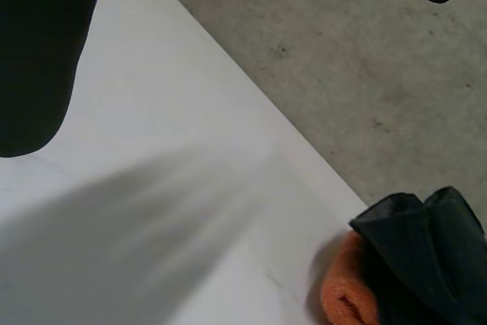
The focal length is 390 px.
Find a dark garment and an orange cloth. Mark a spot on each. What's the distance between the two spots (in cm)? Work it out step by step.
Dark garment: at (449, 283), depth ≈ 23.3 cm
Orange cloth: at (351, 306), depth ≈ 28.1 cm
Offset across the image ≈ 6.1 cm
Depth offset = 28.1 − 23.3 = 4.8 cm
Straight-line distance = √(offset across the image² + depth offset²) = √(6.1² + 4.8²) = 7.8 cm
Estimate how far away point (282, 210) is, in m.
0.398
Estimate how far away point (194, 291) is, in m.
0.234
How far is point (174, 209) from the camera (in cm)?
27.6
